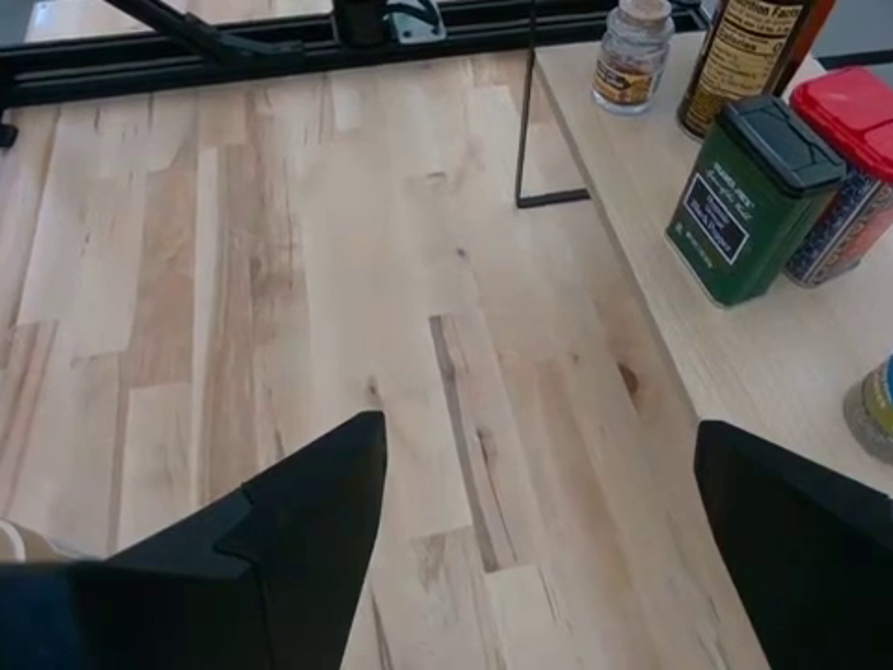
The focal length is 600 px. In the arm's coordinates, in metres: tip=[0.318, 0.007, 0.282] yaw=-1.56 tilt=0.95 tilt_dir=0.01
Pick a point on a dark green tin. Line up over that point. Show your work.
Dark green tin: pixel (769, 174)
Going straight down, the gripper lands at: (507, 647)
Error right in the image ≈ 0.105 m
Error up in the image ≈ 0.150 m
Image right, in the arm's axes = (cos(yaw), sin(yaw)) = (cos(-1.56), sin(-1.56)) = (0.011, -1.000)
Image up, in the arm's axes = (-sin(yaw), cos(yaw)) = (1.000, 0.011)
Move = error right × image right + error up × image up = 0.105 × (0.011, -1.000) + 0.150 × (1.000, 0.011) = (0.151, -0.103) m
Goal = tip + move = (0.318, 0.007) + (0.151, -0.103) = (0.469, -0.096) m
Distance to move = √(0.151² + (-0.103)²) = 0.183 m
Lined up before moving (within 0.02 m)? 0.183 ≥ 0.02, so no
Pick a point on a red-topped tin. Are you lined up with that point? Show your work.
Red-topped tin: pixel (888, 138)
Going straight down, the gripper lands at: (507, 647)
Error right in the image ≈ 0.161 m
Error up in the image ≈ 0.170 m
Image right, in the arm's axes = (cos(yaw), sin(yaw)) = (cos(-1.56), sin(-1.56)) = (0.011, -1.000)
Image up, in the arm's axes = (-sin(yaw), cos(yaw)) = (1.000, 0.011)
Move = error right × image right + error up × image up = 0.161 × (0.011, -1.000) + 0.170 × (1.000, 0.011) = (0.172, -0.159) m
Goal = tip + move = (0.318, 0.007) + (0.172, -0.159) = (0.490, -0.152) m
Distance to move = √(0.172² + (-0.159)²) = 0.234 m
Lined up (within 0.02 m)? 0.234 ≥ 0.02, so no
